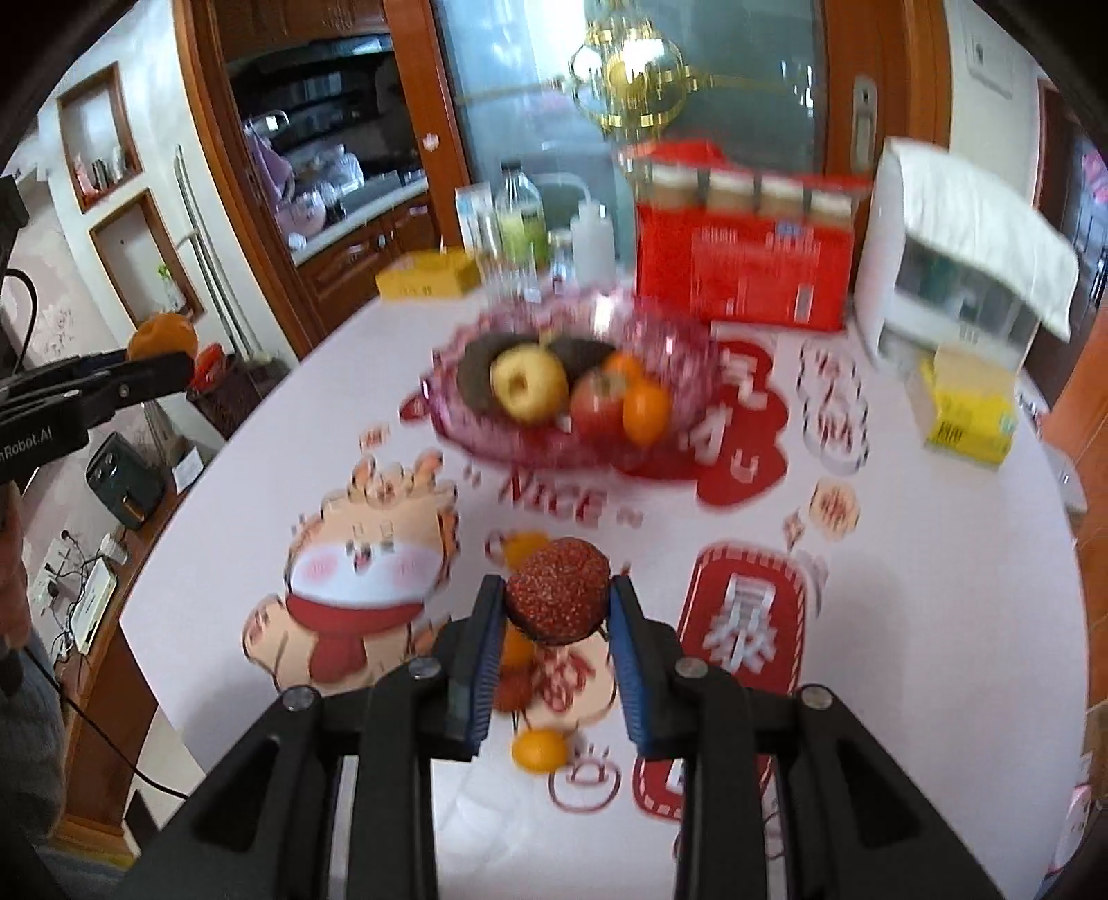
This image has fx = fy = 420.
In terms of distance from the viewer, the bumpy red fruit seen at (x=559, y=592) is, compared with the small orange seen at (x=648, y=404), closer.
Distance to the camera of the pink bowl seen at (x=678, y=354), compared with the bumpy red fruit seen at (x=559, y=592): farther.
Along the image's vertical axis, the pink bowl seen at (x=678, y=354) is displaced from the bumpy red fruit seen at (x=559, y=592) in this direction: up.
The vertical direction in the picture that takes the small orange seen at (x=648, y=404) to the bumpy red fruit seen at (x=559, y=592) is down.
